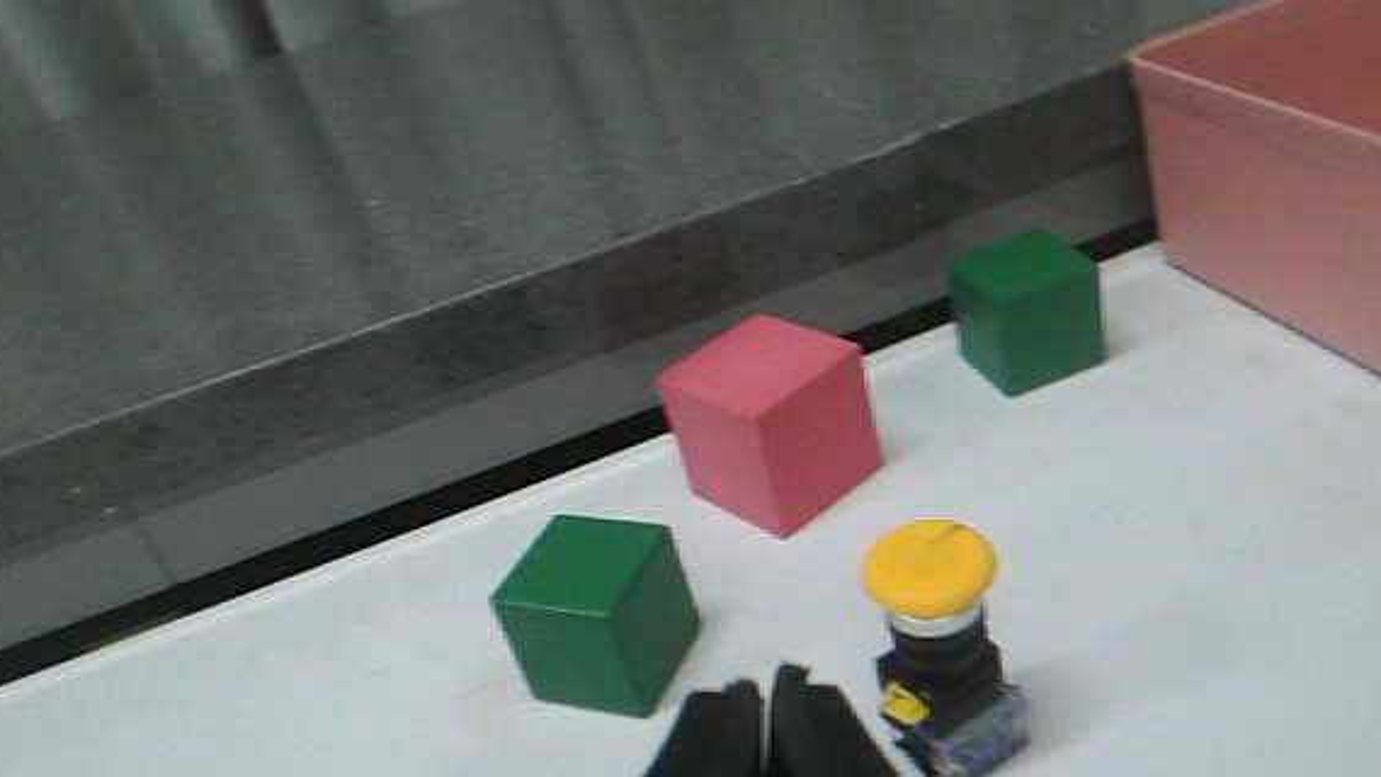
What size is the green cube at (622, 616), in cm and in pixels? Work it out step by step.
Actual size ≈ 7.6 cm
Edges: (491, 598), (698, 627)
Apparent size = √((698 − 491)² + (627 − 598)²) = 209 px
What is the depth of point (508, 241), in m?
0.539
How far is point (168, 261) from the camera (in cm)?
62.6
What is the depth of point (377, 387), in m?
0.506
